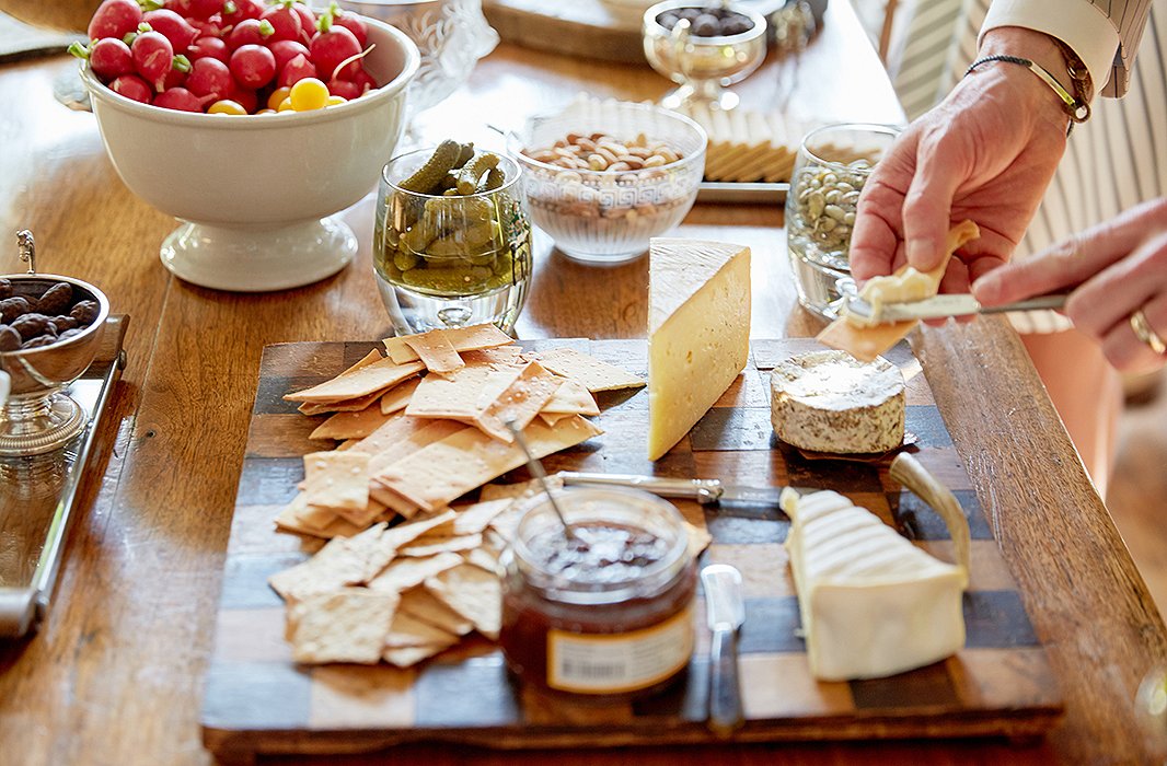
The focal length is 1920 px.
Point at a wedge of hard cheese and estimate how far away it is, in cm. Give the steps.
Location: (693, 333)
Endpoints: (663, 453), (707, 242)
Size in the image = sqrt((707 - 663)^2 + (453 - 242)^2) = 216 px
Actual size: about 11.5 cm
Depth = focal length * actual size / size in the image = 1920 * 11.5 / 216 = 102.2 cm
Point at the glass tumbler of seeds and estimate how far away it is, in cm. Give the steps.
Location: (829, 209)
Endpoints: (810, 309), (845, 125)
Size in the image = sqrt((845 - 810)^2 + (309 - 125)^2) = 187 px
Actual size: about 11.1 cm
Depth = focal length * actual size / size in the image = 1920 * 11.1 / 187 = 114.0 cm
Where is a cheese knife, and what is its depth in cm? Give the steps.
Location: (677, 487)
Endpoints: (558, 476), (777, 497)
Size in the image = sqrt((777 - 558)^2 + (497 - 476)^2) = 220 px
Actual size: about 10.8 cm
Depth = focal length * actual size / size in the image = 1920 * 10.8 / 220 = 94.3 cm
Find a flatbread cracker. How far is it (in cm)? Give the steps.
Location: (475, 460)
Endpoints: (382, 483), (594, 425)
Size in the image = sqrt((594 - 382)^2 + (483 - 425)^2) = 220 px
Actual size: about 10.9 cm
Depth = focal length * actual size / size in the image = 1920 * 10.9 / 220 = 95.1 cm
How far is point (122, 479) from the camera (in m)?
0.98
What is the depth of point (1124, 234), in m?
0.87
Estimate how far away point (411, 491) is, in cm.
92.3
